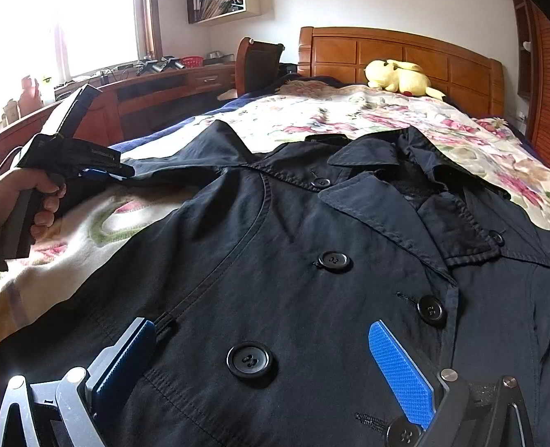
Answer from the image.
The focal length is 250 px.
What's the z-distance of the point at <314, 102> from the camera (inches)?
around 40.2 inches
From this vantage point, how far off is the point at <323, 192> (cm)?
around 28.0 centimeters
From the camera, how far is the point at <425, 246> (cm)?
around 20.0 centimeters
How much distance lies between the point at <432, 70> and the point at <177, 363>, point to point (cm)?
around 175.4 centimeters
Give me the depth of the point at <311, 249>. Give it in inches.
around 8.0 inches
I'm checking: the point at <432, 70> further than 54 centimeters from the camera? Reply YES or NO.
YES
